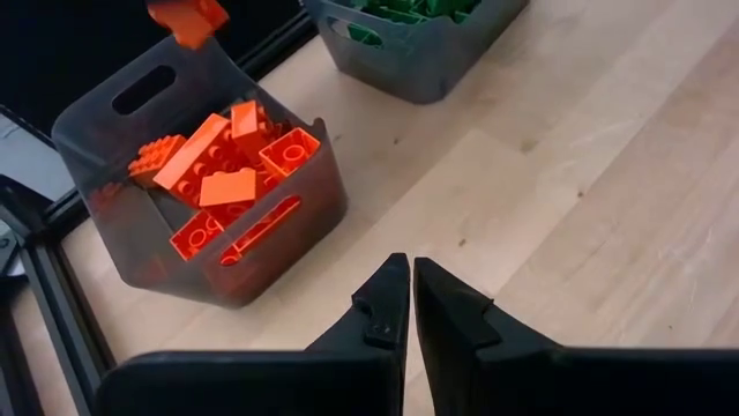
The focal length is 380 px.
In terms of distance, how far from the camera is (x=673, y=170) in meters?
0.24

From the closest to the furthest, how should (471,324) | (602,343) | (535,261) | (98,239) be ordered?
(471,324) → (602,343) → (535,261) → (98,239)

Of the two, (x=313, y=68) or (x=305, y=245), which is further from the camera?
(x=313, y=68)

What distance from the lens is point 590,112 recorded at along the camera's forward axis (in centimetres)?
27.5

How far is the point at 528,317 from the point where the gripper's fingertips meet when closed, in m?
0.14

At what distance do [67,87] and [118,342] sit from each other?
3.970 ft

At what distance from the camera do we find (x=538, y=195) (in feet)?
0.83

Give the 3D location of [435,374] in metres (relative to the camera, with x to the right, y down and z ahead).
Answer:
(0.013, 0.034, 0.078)

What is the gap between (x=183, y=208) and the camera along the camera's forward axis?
31.7cm

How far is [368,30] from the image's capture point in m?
0.28

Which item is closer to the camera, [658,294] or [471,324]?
[471,324]

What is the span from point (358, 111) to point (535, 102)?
14.4cm

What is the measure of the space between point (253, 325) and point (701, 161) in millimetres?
314

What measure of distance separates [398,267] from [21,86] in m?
1.50

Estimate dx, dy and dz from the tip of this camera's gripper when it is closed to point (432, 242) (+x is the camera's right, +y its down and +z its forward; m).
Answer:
(0.031, 0.001, 0.145)

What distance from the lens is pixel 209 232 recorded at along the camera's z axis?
0.27 m

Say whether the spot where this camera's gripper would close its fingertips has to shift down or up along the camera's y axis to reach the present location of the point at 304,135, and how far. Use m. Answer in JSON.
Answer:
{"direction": "up", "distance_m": 0.069}

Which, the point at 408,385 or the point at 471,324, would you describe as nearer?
the point at 471,324

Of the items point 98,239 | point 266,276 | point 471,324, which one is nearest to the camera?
point 471,324

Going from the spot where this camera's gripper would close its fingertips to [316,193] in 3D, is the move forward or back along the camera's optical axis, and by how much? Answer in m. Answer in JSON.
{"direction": "forward", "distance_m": 0.124}

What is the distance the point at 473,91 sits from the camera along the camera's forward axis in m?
0.31

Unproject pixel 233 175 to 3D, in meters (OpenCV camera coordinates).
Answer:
(-0.081, -0.022, 0.218)

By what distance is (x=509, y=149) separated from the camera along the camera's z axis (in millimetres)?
275

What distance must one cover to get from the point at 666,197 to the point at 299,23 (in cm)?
35.2

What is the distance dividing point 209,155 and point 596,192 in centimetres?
26.6

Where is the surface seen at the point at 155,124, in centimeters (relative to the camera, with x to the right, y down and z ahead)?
(-19.2, -7.9, 32.9)

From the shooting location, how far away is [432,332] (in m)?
0.08
